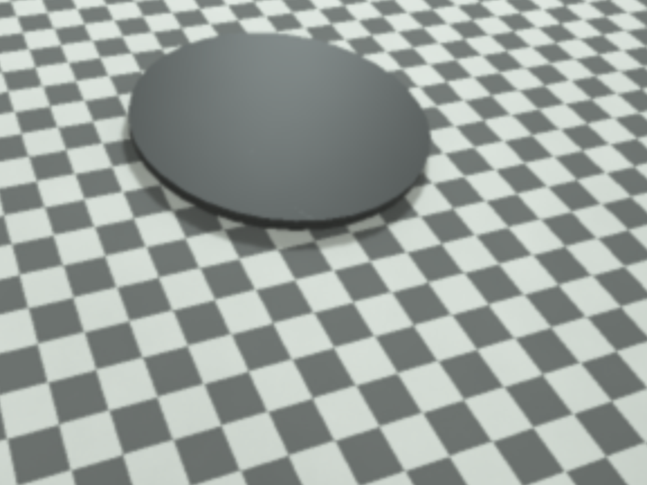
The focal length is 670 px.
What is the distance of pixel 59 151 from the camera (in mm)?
191

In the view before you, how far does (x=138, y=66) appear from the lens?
0.23 m

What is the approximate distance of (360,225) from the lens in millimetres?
194

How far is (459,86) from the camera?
25.1cm

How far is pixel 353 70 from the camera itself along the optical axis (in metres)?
0.24

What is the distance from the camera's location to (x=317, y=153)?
20.6 cm

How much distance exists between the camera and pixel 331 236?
188 mm

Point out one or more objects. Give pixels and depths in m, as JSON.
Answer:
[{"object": "coaster", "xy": [279, 131], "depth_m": 0.210}]
